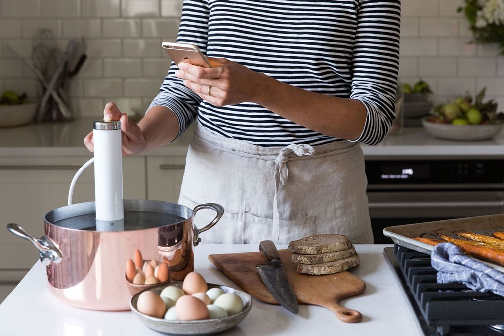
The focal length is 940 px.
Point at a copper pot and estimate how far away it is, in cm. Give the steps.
Location: (110, 252)
Edges: (45, 264), (219, 219)
Size in pixels = √((219 - 45)² + (264 - 219)²) = 180 px
Physical size ≈ 28.9 cm
Distance from the camera = focal length · physical size / size in pixels = 940 · 28.9 / 180 = 150.9 cm
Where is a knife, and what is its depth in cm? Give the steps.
Location: (276, 277)
Edges: (261, 241), (291, 312)
Size in pixels = √((291 - 261)² + (312 - 241)²) = 77 px
Physical size ≈ 13.2 cm
Distance from the camera = focal length · physical size / size in pixels = 940 · 13.2 / 77 = 161.1 cm
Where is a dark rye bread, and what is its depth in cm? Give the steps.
Location: (323, 257)
Edges: (292, 260), (355, 253)
Size in pixels = √((355 - 292)² + (260 - 253)²) = 63 px
Physical size ≈ 11.3 cm
Distance from the camera = focal length · physical size / size in pixels = 940 · 11.3 / 63 = 168.6 cm
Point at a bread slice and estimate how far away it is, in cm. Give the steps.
Location: (320, 244)
Edges: (288, 247), (349, 241)
Size in pixels = √((349 - 288)² + (247 - 241)²) = 61 px
Physical size ≈ 11.0 cm
Distance from the camera = focal length · physical size / size in pixels = 940 · 11.0 / 61 = 169.5 cm
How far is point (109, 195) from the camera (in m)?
1.57
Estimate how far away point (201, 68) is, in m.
1.69
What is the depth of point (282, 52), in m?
2.07
